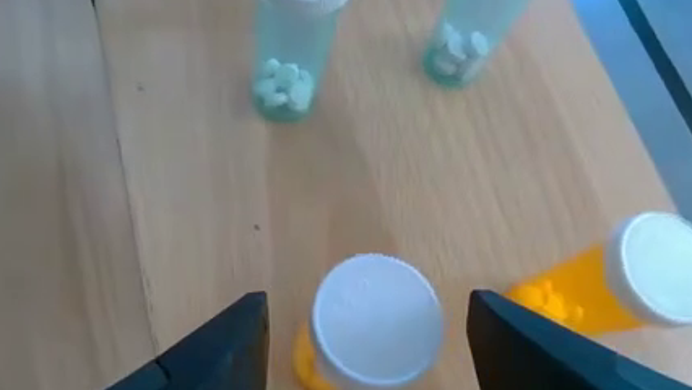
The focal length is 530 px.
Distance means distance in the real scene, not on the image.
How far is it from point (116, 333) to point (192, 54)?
0.564 ft

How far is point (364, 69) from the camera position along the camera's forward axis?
0.20m

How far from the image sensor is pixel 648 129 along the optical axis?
157.3 cm

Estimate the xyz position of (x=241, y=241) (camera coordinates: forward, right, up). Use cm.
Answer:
(16.5, -3.3, -1.5)

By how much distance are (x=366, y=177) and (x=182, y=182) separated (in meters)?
0.06

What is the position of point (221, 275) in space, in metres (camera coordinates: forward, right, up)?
(0.160, -0.038, -0.025)

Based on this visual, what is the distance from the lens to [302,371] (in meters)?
0.15

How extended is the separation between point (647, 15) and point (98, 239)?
1942 millimetres

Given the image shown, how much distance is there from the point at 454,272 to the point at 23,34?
0.33 metres

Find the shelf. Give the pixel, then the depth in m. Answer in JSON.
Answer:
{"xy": [187, 140], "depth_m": 0.175}

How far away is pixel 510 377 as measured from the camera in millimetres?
86

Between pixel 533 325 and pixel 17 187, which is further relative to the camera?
pixel 17 187

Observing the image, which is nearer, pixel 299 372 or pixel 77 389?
pixel 299 372

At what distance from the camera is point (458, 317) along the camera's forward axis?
0.557 feet

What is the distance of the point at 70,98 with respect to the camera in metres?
0.33

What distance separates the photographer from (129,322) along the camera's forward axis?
285 mm

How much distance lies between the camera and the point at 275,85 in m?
0.17
